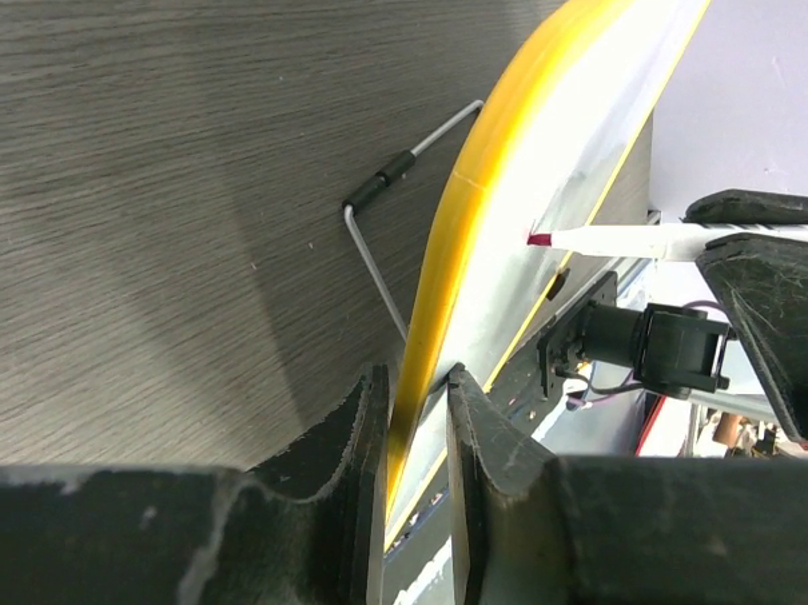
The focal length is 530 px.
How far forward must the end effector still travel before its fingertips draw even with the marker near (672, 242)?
~1.9 centimetres

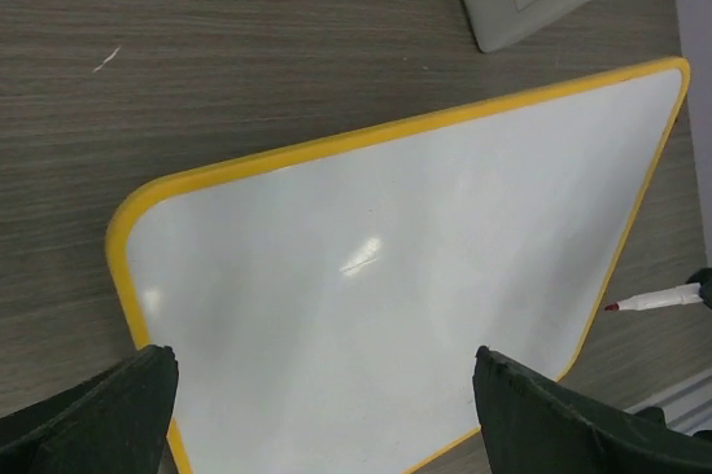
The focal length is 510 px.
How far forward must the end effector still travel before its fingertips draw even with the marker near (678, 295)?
~8.4 centimetres

